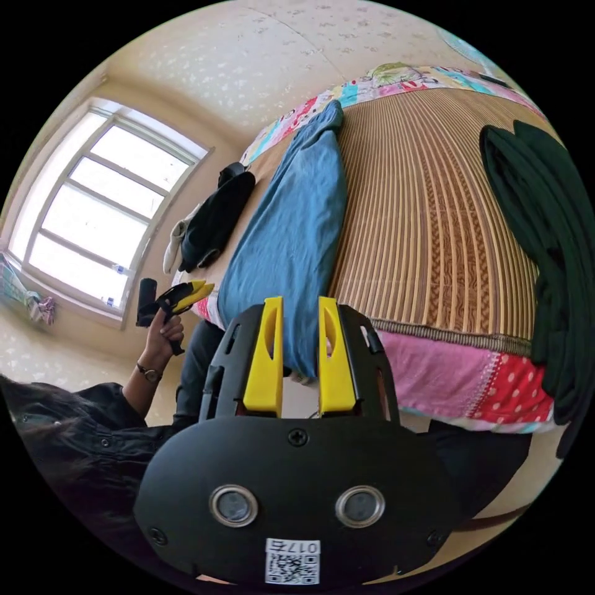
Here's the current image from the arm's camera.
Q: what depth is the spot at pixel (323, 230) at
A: about 25.5 centimetres
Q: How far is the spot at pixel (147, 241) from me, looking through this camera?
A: about 118.9 centimetres
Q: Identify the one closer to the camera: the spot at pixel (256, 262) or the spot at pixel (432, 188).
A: the spot at pixel (432, 188)
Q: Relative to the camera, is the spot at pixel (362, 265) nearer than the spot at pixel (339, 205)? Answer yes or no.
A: yes
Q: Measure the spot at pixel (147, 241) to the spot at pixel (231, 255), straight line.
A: about 145.3 centimetres
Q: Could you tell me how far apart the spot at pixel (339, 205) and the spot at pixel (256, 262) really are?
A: about 19.9 centimetres
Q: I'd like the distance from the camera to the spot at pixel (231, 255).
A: about 49.5 centimetres
